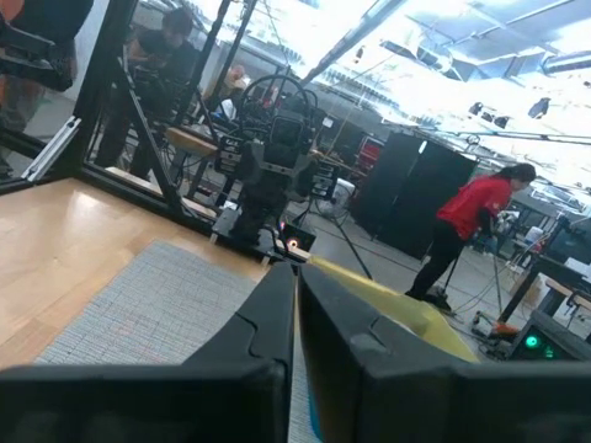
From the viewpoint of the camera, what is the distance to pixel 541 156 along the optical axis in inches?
197.51

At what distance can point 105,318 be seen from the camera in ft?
1.287

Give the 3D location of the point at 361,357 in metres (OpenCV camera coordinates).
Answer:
(0.010, 0.020, 0.061)

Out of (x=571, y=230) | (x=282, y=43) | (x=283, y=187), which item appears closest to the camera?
(x=283, y=187)

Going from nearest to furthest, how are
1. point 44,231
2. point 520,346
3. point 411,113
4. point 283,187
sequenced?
point 44,231, point 283,187, point 520,346, point 411,113

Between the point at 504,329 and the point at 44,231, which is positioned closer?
the point at 44,231

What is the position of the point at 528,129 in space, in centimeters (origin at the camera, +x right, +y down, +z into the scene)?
(280.9, -111.2, 509.6)

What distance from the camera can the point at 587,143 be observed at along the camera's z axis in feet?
15.298

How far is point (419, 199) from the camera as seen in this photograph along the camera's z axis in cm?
531.5

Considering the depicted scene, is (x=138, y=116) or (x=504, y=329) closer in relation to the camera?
(x=138, y=116)

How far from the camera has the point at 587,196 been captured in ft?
15.213

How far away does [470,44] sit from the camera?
497.1cm

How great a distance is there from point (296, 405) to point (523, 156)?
5.559 metres

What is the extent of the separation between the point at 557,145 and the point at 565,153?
0.409 ft

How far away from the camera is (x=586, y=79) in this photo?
4.574m

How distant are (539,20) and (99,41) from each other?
4.781 metres

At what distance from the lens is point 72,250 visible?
481mm

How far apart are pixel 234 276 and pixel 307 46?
4.679m

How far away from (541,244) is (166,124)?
358.1 centimetres

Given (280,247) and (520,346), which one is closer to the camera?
(280,247)

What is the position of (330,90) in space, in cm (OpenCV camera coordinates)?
(43.6, -168.0, 519.6)

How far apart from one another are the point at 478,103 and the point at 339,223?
227.5 cm

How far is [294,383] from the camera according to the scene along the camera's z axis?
1.468 ft
